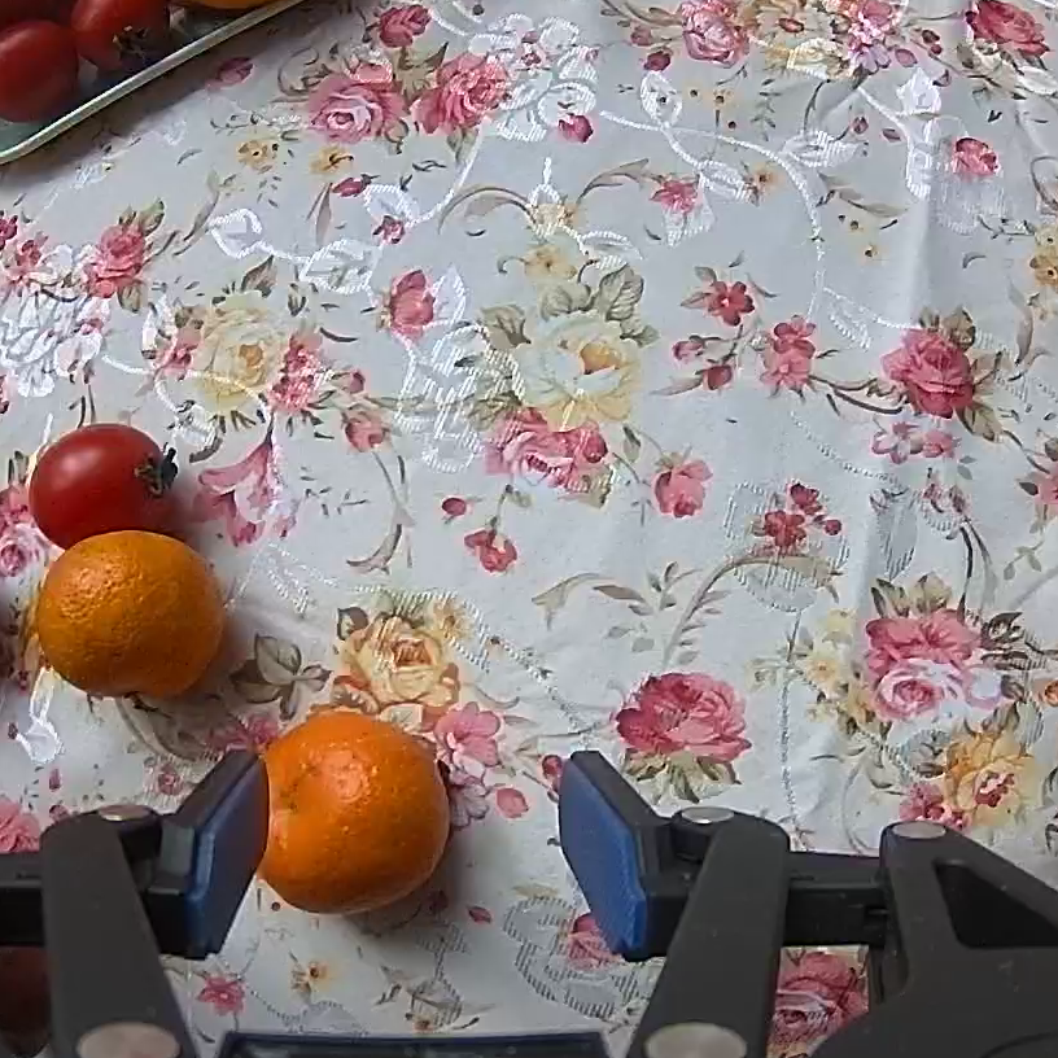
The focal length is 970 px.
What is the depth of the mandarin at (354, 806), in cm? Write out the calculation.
True span ~ 4.0 cm
Opposite edges: (352, 914), (357, 711)
Span in pixels = sqrt((357 - 352)**2 + (914 - 711)**2) = 203 px
Depth = focal length * true span / span in pixels = 970 * 4.0 / 203 = 19.1 cm
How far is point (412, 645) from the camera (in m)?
0.21
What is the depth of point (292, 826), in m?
0.18
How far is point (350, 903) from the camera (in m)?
0.18
